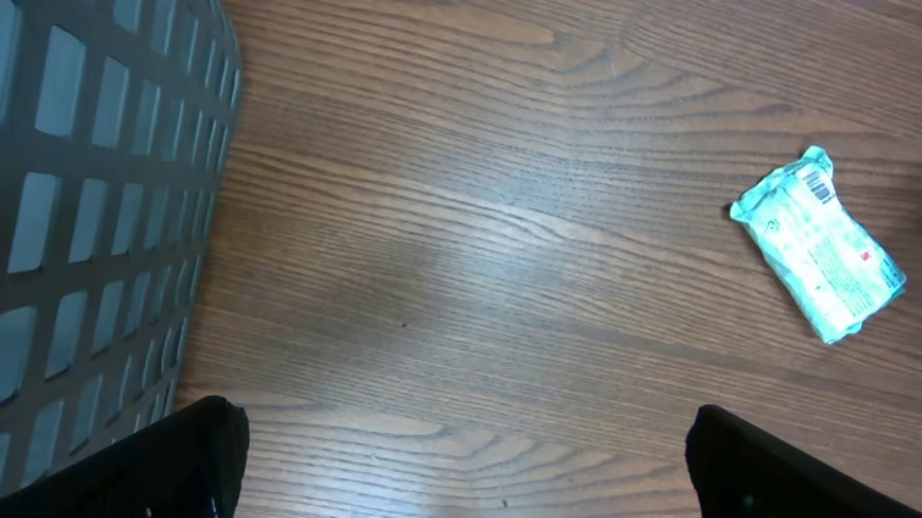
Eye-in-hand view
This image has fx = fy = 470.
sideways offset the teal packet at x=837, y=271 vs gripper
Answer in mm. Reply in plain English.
For the fingers to line up with the teal packet at x=837, y=271, the hand should shift 270 mm right.
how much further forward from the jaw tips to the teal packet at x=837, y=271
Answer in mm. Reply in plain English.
Along the tool axis, the teal packet at x=837, y=271 sits beyond the tool tip by 226 mm.
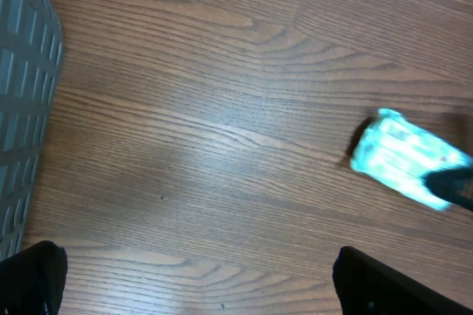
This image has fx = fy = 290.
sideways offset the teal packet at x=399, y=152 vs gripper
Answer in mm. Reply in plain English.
For the fingers to line up with the teal packet at x=399, y=152, the hand should shift 235 mm right.
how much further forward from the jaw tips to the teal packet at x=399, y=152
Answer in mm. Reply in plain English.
Along the tool axis, the teal packet at x=399, y=152 sits beyond the tool tip by 228 mm.
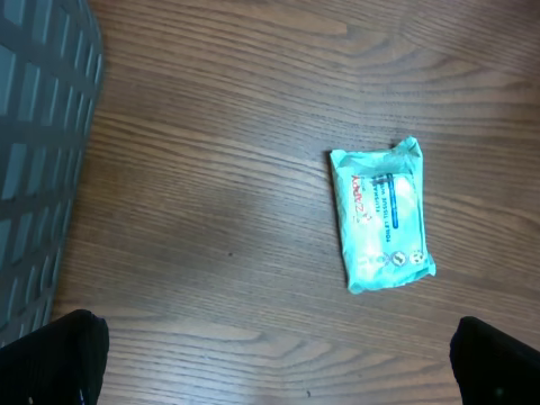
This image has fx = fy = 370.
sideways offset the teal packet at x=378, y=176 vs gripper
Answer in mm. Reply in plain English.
For the fingers to line up with the teal packet at x=378, y=176, the hand should shift 87 mm right.
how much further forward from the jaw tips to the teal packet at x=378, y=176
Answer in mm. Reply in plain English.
Along the tool axis, the teal packet at x=378, y=176 sits beyond the tool tip by 218 mm.
